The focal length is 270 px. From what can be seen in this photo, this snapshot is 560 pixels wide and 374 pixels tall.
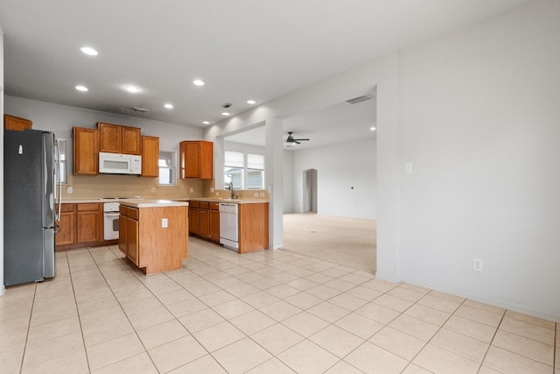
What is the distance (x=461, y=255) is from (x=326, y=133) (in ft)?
20.9

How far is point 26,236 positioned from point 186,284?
1.96m

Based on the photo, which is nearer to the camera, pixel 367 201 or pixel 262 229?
pixel 262 229

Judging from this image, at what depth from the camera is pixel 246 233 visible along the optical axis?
187 inches

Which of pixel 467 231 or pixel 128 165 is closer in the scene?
pixel 467 231

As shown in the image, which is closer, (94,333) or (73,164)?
(94,333)

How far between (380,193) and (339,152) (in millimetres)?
7517

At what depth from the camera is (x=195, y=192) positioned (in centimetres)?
715

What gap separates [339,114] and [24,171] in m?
5.73

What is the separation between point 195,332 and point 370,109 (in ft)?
18.0

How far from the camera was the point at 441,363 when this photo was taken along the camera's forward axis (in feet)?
5.68

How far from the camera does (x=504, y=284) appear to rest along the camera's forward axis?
8.44 feet

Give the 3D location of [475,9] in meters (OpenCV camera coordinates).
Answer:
(1.82, -1.65, 2.49)

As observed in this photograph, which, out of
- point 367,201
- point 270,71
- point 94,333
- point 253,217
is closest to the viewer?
point 94,333

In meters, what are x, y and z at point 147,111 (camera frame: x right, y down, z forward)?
(-2.83, -1.61, 5.71)

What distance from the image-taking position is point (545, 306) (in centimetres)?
237

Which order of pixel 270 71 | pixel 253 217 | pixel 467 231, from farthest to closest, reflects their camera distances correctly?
pixel 253 217
pixel 270 71
pixel 467 231

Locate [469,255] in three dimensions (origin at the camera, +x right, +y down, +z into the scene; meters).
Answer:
(1.97, 0.71, 2.78)

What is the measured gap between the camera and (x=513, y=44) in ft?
8.29

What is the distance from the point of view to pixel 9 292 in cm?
292

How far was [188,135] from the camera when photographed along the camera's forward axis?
7043 mm

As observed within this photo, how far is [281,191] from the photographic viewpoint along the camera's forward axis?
5074mm

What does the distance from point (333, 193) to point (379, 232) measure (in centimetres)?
766
